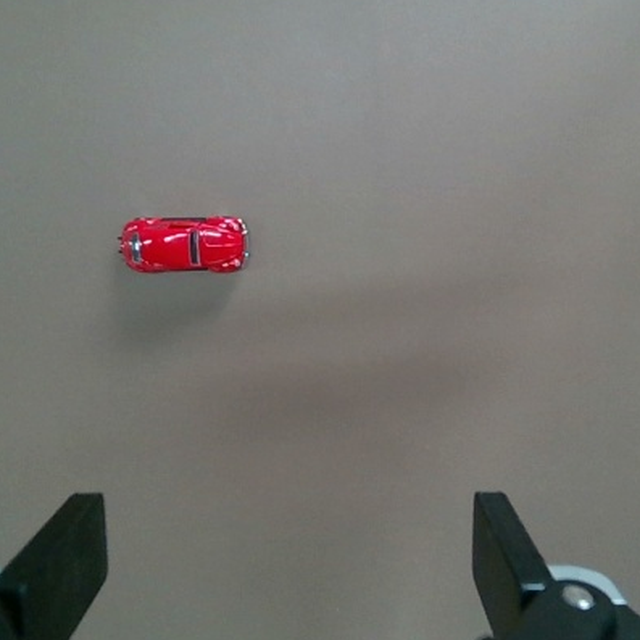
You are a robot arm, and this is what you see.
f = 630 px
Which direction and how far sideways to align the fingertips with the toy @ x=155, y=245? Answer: left by 13.1 cm
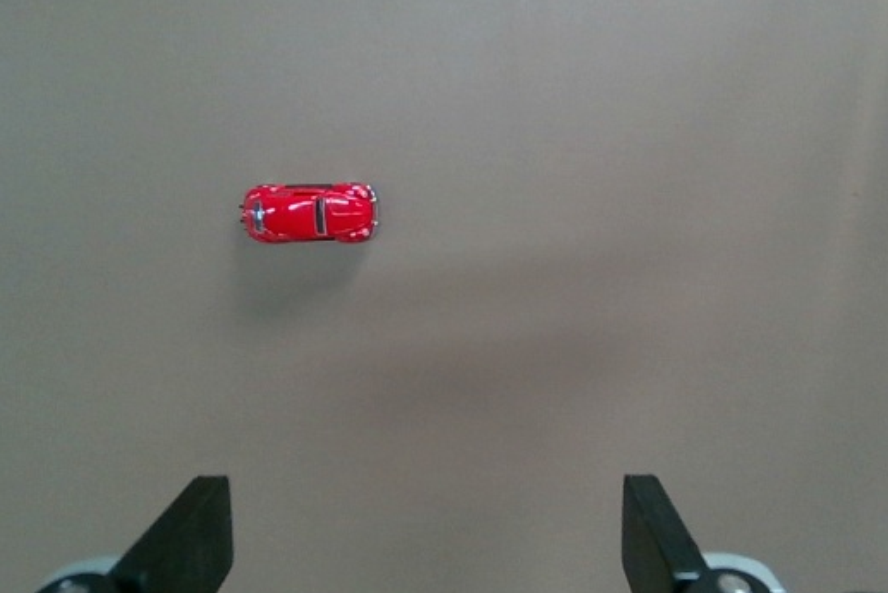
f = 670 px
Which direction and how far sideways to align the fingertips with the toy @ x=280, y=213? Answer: left by 13.4 cm
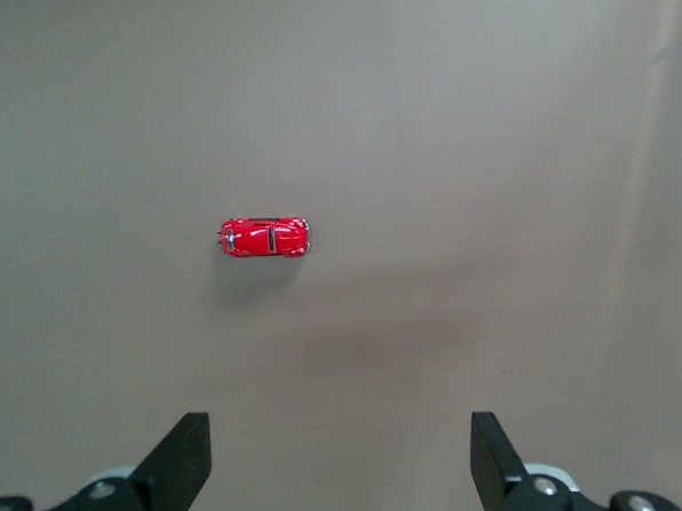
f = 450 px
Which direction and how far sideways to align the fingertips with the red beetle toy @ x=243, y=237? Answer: left by 13.4 cm
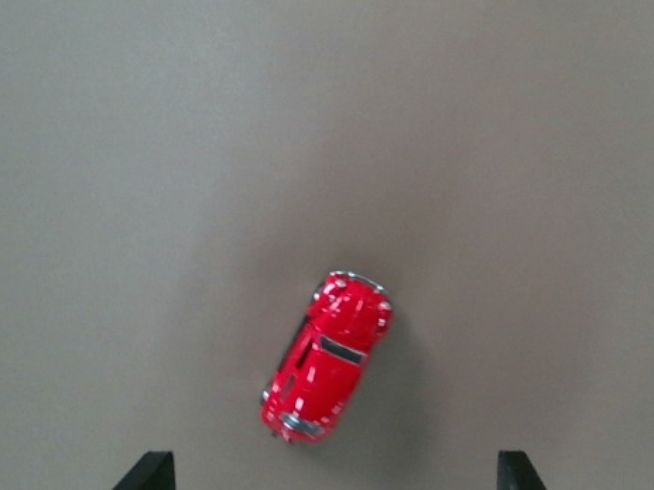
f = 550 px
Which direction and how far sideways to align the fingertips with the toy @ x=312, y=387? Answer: left by 2.2 cm
